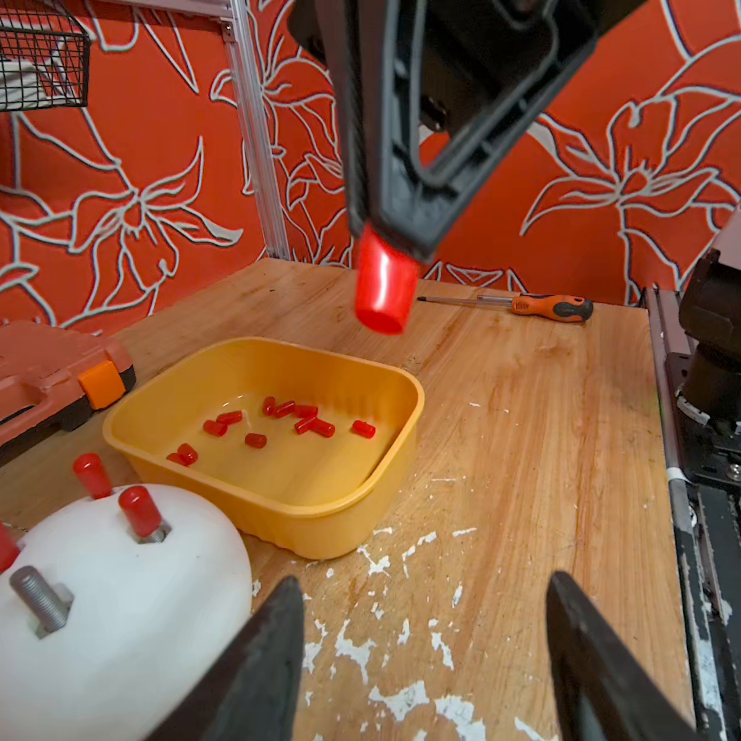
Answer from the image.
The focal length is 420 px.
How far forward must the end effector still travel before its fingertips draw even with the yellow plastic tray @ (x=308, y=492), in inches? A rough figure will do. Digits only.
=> 8
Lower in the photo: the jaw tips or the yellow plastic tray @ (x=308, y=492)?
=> the jaw tips
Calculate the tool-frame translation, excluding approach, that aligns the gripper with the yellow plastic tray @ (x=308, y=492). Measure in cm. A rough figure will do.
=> left 9, down 16
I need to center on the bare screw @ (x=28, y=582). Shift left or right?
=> left
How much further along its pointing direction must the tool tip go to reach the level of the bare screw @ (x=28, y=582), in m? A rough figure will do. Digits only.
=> 0.04
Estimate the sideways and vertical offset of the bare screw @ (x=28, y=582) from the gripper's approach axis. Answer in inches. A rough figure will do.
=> left 6, down 2
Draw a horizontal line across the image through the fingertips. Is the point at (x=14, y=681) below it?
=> yes
